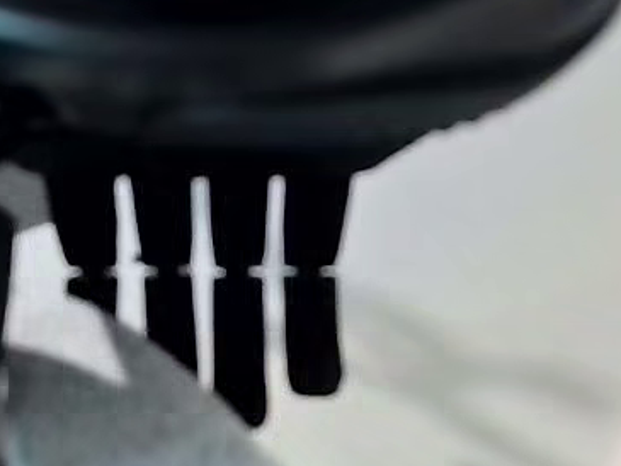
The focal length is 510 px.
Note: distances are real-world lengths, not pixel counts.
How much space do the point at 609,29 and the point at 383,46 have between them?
1.512 ft

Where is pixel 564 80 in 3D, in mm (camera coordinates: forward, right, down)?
(461, 195, -116)

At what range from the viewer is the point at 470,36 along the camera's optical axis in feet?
0.21

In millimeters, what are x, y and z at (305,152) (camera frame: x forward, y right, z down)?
(79, -1, -12)

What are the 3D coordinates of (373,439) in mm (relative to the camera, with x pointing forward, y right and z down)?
(560, 69, 227)

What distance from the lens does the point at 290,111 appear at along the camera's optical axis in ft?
0.21

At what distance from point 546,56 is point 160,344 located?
0.10 m

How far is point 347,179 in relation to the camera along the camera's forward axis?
0.11 m

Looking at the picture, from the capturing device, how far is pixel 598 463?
512mm

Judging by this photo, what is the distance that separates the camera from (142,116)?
2.44 inches

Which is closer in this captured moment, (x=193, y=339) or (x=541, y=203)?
(x=193, y=339)

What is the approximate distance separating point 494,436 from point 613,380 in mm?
115

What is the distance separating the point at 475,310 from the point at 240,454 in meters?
0.44

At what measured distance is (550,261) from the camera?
0.49 meters

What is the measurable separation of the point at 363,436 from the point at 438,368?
4.62 inches

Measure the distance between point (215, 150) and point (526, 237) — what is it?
0.46m

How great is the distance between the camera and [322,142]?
0.249 ft

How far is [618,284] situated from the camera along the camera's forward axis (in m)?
0.48

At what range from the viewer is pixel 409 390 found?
0.54 meters

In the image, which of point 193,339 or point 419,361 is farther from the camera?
point 419,361

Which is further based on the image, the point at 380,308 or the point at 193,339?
the point at 380,308
